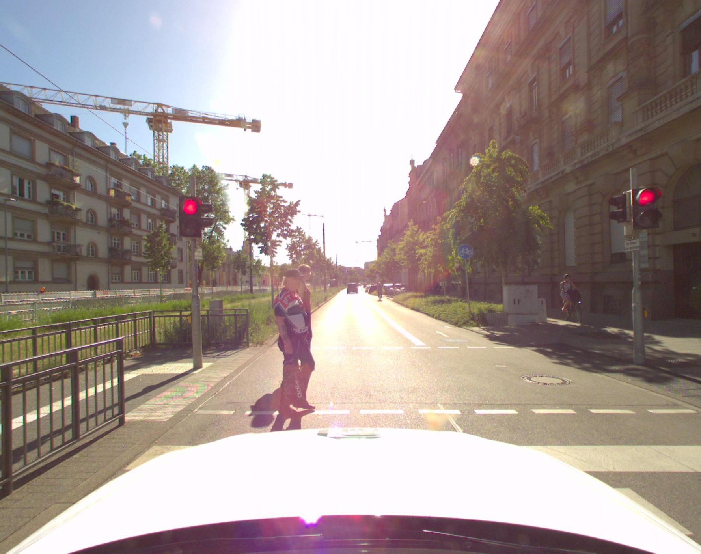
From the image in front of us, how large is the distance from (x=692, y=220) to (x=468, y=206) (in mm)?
7005

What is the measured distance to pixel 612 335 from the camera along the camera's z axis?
34.8ft

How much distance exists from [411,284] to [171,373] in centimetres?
6526

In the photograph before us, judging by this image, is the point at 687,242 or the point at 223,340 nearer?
the point at 223,340

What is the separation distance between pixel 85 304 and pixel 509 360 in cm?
2116

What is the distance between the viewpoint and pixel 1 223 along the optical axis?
2719 centimetres

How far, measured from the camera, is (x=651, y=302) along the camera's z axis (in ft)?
43.6

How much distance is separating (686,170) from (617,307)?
17.8 ft

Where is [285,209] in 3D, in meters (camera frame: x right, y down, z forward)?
(-2.78, -2.81, 16.17)

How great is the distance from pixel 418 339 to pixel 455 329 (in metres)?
3.19

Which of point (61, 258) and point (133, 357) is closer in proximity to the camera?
point (133, 357)

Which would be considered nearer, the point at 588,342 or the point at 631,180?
the point at 588,342

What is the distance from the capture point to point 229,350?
899 cm

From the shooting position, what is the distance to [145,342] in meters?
9.71

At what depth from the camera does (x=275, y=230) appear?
16909 mm

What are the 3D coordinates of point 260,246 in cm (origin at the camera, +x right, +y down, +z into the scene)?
(-403, -132, 1700)

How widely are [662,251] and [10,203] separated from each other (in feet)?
128

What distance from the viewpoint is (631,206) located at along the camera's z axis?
47.3 ft

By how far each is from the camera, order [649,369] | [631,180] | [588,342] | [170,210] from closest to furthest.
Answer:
[649,369], [588,342], [631,180], [170,210]

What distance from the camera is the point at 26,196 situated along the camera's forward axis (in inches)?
1177

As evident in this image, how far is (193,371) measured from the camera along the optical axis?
6872 mm

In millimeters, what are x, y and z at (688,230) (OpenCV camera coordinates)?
(10558, -1420, 12184)

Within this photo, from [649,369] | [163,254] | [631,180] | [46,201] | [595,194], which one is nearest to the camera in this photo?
[649,369]
